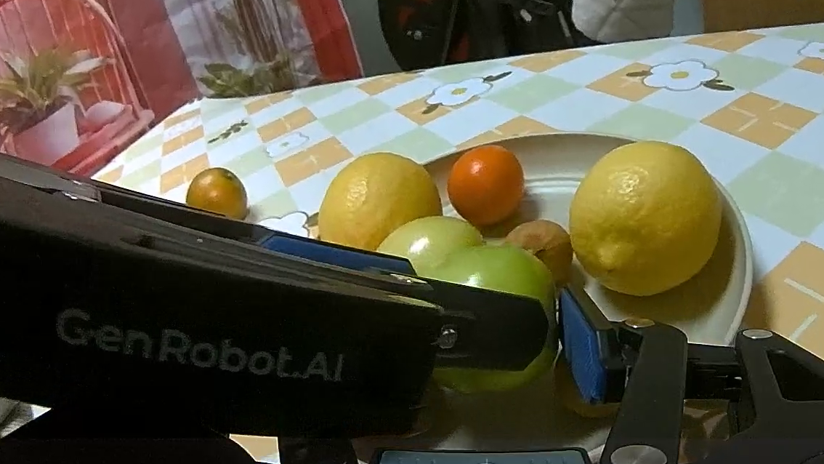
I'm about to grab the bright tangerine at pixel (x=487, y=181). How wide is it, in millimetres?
Looks like 38 millimetres.

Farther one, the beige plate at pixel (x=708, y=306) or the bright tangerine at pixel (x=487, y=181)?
The bright tangerine sits farther back.

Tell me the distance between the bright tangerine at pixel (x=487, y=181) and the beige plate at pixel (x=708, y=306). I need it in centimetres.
They're about 11.6 centimetres apart.

